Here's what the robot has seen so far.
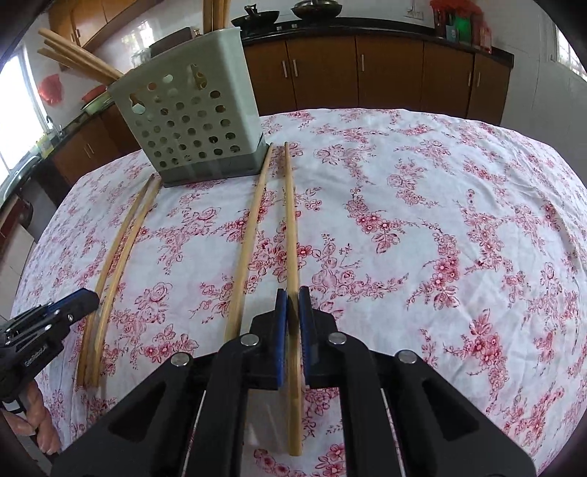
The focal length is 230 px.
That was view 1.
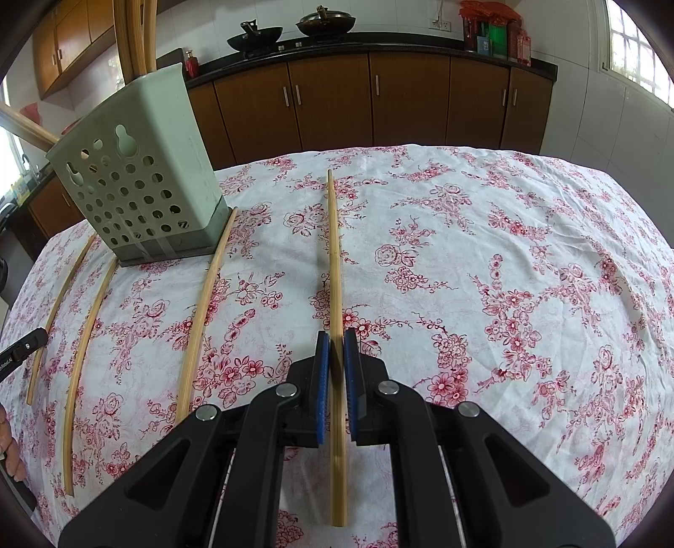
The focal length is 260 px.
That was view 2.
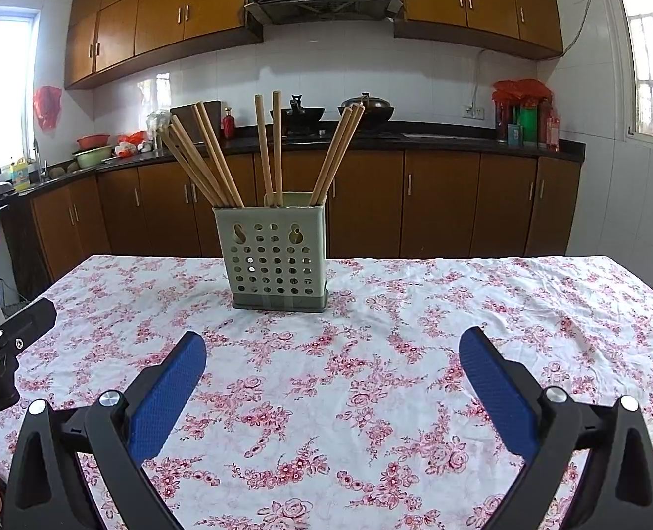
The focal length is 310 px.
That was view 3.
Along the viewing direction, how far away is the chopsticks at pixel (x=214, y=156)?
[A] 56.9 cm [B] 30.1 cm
[B]
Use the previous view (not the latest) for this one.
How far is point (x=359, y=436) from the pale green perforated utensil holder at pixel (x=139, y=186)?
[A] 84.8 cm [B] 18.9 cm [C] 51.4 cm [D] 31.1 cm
[B]
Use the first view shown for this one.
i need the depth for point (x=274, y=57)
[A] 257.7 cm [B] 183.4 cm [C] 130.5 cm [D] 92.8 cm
[D]
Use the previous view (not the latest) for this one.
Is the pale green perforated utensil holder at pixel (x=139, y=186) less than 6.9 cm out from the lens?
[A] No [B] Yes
[A]
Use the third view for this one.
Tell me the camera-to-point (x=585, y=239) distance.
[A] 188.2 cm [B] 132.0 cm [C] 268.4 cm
[B]
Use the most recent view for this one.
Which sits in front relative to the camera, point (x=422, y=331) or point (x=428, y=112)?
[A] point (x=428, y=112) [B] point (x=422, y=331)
[B]
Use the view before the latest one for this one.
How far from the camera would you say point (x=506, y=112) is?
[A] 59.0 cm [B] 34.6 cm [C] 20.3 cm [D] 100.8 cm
[D]
